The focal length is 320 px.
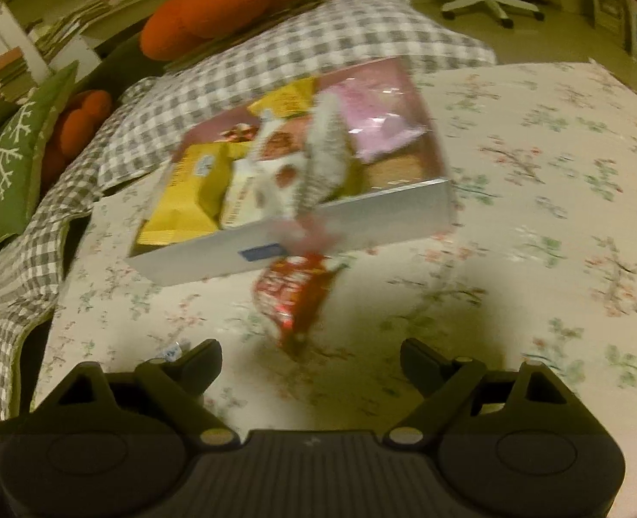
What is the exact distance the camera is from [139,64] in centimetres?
60.4

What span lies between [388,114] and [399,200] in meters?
0.07

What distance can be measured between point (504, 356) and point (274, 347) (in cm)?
13.6

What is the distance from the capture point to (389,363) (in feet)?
0.53

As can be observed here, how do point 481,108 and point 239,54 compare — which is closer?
point 481,108

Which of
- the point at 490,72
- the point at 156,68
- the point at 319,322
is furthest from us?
the point at 156,68

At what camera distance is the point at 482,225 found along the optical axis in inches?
7.29

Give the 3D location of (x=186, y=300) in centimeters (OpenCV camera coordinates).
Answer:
(-10.8, 3.4, 24.6)

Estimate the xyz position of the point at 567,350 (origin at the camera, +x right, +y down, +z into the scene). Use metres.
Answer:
(0.130, 0.046, 0.125)

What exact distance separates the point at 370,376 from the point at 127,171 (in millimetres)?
449

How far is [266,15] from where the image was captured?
1.325 ft

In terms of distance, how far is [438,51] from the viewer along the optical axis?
0.30 metres

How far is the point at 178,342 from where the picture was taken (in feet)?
0.74

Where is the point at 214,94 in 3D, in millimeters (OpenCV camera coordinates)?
(-135, -218, 366)

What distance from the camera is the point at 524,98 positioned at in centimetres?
23.9

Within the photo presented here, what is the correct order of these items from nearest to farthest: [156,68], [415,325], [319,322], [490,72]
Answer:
[415,325]
[319,322]
[490,72]
[156,68]

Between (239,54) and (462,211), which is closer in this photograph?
(462,211)

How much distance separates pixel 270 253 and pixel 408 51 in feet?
0.95

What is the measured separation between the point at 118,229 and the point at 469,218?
15.78 inches

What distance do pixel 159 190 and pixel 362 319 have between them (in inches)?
8.95

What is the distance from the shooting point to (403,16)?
0.31 meters

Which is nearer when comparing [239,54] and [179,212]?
[179,212]

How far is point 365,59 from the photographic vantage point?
1.042ft
